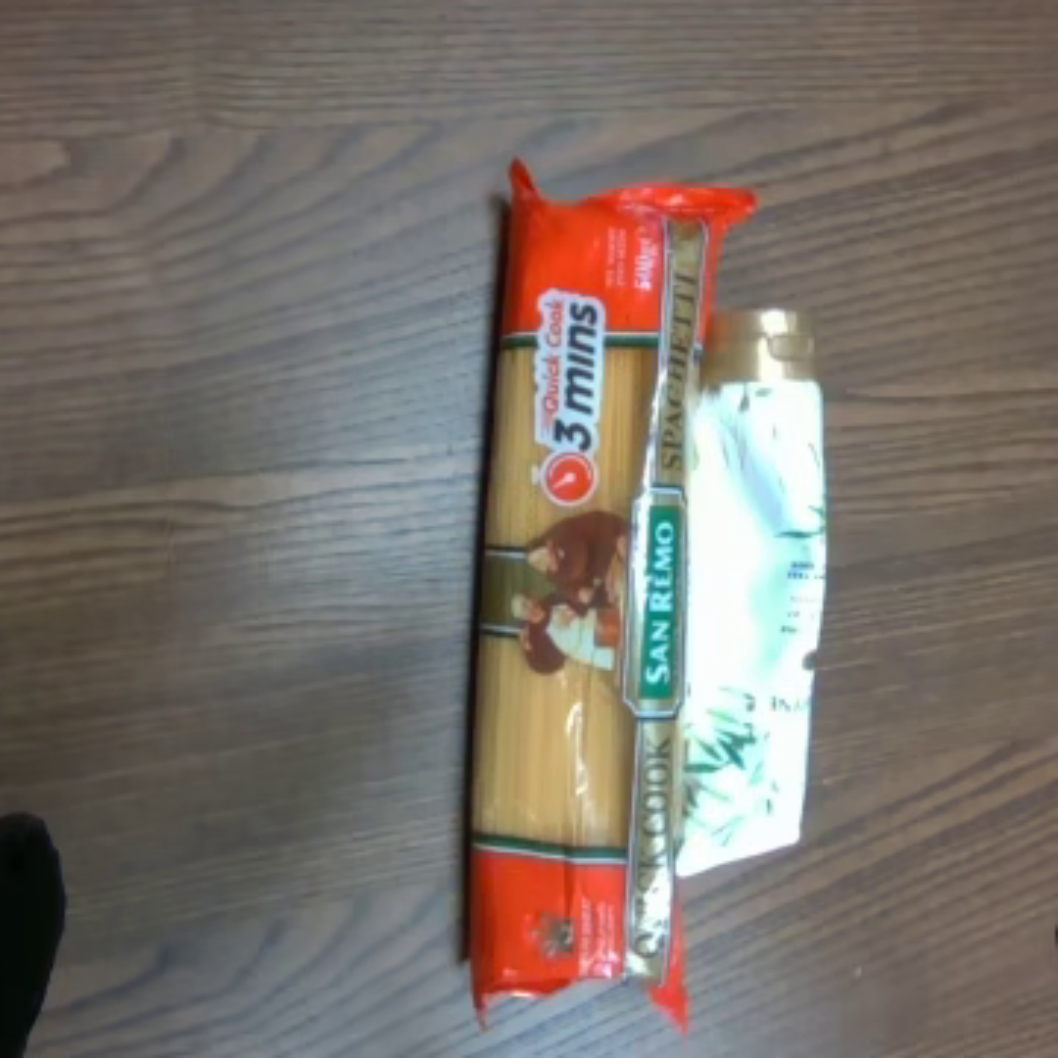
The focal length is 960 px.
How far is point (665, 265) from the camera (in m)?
0.332
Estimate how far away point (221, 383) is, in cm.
34.3
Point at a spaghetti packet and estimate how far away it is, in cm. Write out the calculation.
Pixel: (583, 618)
Edge pixels: (564, 984), (633, 188)
Apparent size = √((633 − 564)² + (984 − 188)²) = 799 px
Real size ≈ 28.4 cm
Depth = focal length × real size / apparent size = 960 × 28.4 / 799 = 34.1 cm
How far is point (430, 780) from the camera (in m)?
0.361
